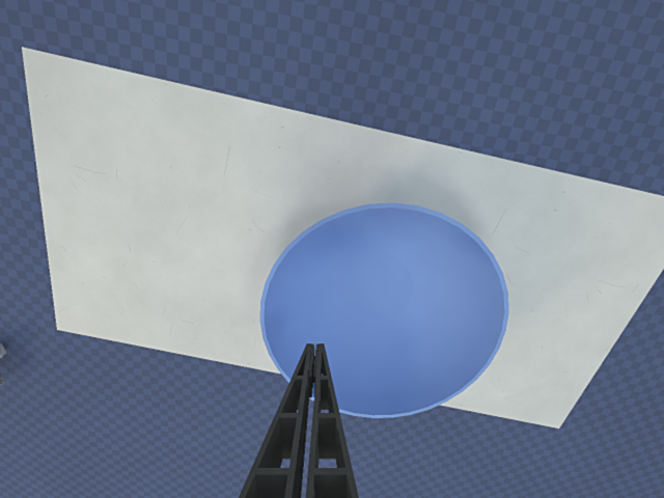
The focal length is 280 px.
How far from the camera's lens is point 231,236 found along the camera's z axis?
0.247m

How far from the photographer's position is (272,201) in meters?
0.236

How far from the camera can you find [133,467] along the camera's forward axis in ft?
1.145

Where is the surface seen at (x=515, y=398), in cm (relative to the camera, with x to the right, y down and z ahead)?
(19.5, 16.0, 29.5)

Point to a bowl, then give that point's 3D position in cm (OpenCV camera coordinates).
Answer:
(387,307), at (5.2, 5.5, 26.0)

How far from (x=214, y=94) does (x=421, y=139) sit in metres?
0.164

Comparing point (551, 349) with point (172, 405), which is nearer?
point (551, 349)

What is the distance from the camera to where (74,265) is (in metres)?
0.261

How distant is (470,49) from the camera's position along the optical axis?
197 millimetres

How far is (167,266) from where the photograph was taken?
0.848 ft

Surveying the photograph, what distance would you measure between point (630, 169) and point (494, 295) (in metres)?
0.154

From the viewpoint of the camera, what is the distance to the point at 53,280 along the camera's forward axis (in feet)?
0.878

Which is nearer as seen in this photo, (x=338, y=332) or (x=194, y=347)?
(x=338, y=332)

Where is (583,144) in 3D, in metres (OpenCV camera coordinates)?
(0.195, -0.081, 0.214)

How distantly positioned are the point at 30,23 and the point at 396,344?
38.5cm

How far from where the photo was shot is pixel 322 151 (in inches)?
8.74

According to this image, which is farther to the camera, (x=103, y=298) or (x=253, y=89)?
(x=103, y=298)

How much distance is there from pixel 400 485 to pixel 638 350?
29.9cm
